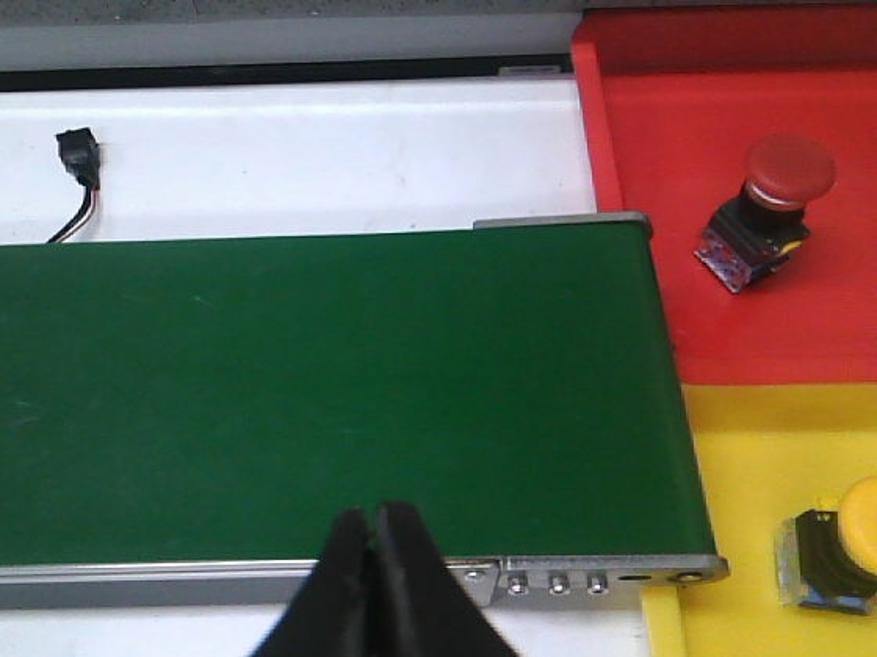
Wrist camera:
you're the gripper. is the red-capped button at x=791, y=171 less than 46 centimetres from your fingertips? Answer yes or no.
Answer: Yes.
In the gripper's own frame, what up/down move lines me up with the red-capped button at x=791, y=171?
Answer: 2.7 centimetres up.
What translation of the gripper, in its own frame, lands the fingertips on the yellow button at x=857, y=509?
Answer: 16.6 centimetres right / 7.5 centimetres down / 14.0 centimetres forward.
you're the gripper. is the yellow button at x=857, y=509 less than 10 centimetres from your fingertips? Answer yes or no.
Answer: No.
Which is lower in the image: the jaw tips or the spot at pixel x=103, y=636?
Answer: The spot at pixel x=103, y=636.
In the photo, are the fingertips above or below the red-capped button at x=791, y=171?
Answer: Below.
